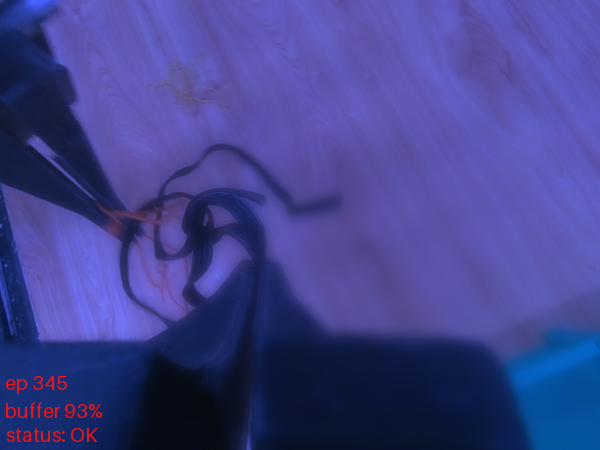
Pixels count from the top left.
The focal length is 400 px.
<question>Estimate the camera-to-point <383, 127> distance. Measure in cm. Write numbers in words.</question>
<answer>Forty-two centimetres.</answer>
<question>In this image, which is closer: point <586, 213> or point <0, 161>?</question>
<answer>Point <0, 161>.</answer>
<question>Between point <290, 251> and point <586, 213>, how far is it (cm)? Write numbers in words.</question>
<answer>Twenty-eight centimetres.</answer>
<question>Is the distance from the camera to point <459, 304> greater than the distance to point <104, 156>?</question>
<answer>No.</answer>
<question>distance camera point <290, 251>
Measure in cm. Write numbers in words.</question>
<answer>Forty-one centimetres.</answer>
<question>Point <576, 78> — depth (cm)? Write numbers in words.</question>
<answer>Forty-one centimetres.</answer>
